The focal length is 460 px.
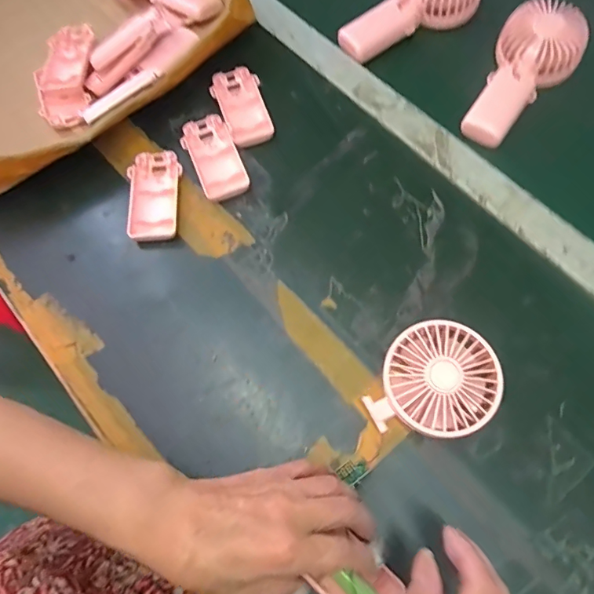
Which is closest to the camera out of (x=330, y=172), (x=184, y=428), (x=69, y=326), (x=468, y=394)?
(x=468, y=394)

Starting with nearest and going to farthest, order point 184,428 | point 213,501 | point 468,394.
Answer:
point 213,501 < point 468,394 < point 184,428

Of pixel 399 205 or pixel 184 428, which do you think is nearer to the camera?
pixel 184 428

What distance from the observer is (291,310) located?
1.383 feet

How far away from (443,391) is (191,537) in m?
0.196

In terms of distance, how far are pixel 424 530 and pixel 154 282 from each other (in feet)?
1.027

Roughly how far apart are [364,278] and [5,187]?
1.185 feet

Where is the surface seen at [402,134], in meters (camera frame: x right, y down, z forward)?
(0.112, -0.173, 0.486)

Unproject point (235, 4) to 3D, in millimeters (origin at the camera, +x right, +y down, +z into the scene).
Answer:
(-66, -316, 500)

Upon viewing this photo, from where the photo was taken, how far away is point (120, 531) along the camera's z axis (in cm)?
27.4

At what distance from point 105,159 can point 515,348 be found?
44.4 centimetres

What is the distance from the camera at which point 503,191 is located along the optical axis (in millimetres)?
449

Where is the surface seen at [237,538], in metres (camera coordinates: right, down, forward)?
(-0.034, 0.140, 0.272)

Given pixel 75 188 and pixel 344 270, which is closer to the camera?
pixel 344 270

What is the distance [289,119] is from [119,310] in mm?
264

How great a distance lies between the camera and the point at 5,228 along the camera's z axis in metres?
0.472

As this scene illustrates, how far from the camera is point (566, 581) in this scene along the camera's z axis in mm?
331

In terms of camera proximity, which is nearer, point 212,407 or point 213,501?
point 213,501

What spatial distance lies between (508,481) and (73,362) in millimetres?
376

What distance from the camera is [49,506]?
0.926ft

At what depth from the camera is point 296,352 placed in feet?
1.339

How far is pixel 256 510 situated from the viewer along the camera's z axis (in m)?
0.285

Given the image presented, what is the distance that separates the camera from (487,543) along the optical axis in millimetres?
344
